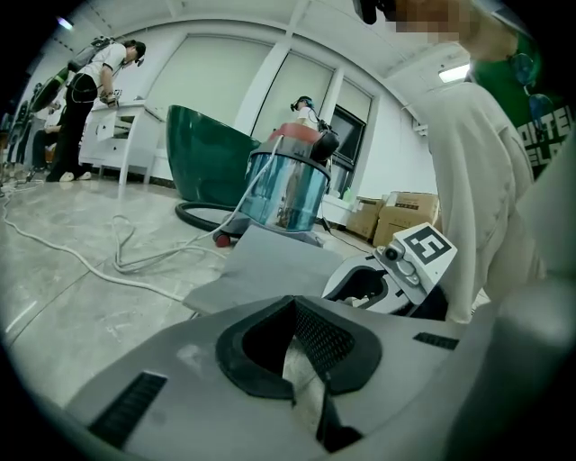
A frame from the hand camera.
### Depth of pixel (350, 176) from the viewer?
[1] 1783.1 cm [2] 424.1 cm [3] 206.8 cm [4] 869.6 cm
3

### Depth of pixel (171, 200) from the viewer?
[1] 32.9 cm [2] 71.0 cm
2

### Depth of pixel (285, 178) from the viewer?
[1] 12.4 cm [2] 38.2 cm [3] 21.8 cm
2

### Depth of pixel (418, 231) from the viewer?
[1] 15.7 cm [2] 3.7 cm [3] 7.6 cm
1

